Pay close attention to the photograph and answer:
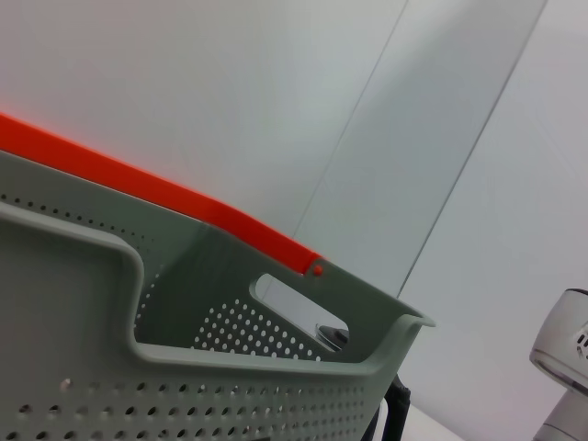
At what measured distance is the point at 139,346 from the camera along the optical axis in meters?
0.197

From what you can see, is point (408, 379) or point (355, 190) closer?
point (355, 190)

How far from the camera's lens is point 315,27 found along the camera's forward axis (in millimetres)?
559

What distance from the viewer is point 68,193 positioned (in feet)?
1.409

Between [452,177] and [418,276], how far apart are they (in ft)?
0.578

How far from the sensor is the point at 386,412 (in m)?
0.592

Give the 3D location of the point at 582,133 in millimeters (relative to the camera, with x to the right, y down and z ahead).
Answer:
(444, -136, 854)

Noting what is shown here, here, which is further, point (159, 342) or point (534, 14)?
point (534, 14)

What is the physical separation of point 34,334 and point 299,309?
0.588 meters

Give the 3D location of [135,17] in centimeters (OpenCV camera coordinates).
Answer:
(-11.4, -15.5, 42.4)

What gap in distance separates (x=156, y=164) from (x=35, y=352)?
33.1 cm

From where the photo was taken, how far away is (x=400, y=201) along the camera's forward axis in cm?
83.4

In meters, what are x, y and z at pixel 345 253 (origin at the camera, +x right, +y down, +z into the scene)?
(0.081, 0.041, 0.780)

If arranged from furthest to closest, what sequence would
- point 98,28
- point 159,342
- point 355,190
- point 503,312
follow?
point 503,312, point 355,190, point 159,342, point 98,28

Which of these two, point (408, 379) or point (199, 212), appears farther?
point (408, 379)

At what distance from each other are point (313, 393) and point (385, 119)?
48.4cm

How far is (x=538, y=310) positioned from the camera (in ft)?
2.804

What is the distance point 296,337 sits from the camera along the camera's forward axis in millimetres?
475

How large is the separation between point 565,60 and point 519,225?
26.7cm

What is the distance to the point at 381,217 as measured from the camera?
813 mm

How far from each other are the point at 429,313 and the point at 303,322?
0.280 meters

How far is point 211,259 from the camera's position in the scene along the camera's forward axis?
52.2 centimetres

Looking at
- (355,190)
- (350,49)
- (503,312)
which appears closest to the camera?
(350,49)
